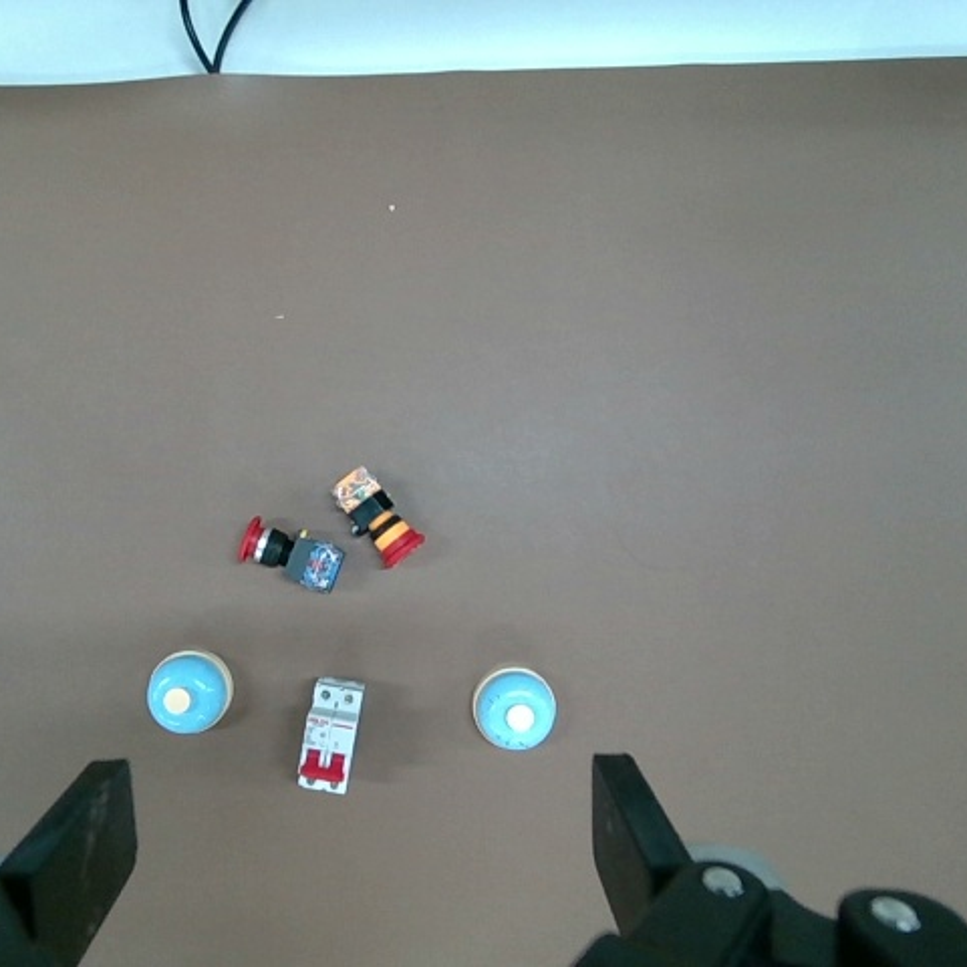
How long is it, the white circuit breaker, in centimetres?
7.9 centimetres
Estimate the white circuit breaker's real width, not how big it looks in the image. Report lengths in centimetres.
3.7 centimetres
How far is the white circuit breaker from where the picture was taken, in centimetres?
57.4 centimetres
